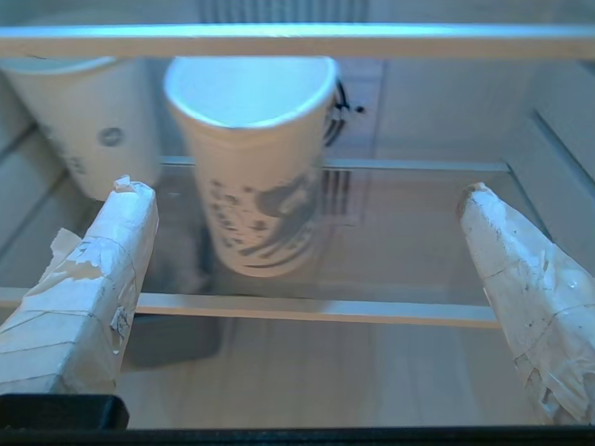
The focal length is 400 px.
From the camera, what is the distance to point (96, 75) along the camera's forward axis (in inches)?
9.34

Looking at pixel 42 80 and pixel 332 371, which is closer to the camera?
pixel 42 80

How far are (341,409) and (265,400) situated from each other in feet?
0.190

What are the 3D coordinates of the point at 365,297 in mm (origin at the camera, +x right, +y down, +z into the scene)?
(63, 68, 375)

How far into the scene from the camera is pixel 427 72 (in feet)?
1.043

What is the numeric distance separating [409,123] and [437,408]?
0.226 metres

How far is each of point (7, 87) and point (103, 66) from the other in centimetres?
9.2

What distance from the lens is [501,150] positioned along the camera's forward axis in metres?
0.356

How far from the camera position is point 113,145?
0.279 meters

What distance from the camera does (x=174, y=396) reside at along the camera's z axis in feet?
1.029

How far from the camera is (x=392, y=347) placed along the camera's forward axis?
339 mm

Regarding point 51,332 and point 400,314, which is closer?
point 51,332

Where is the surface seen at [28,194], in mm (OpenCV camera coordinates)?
(-200, -21, 288)

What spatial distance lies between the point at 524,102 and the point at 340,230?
0.582 ft

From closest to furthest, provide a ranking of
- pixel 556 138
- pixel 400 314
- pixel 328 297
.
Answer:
pixel 400 314, pixel 556 138, pixel 328 297

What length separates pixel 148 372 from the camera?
0.327 meters

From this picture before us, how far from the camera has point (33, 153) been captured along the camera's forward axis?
0.966ft
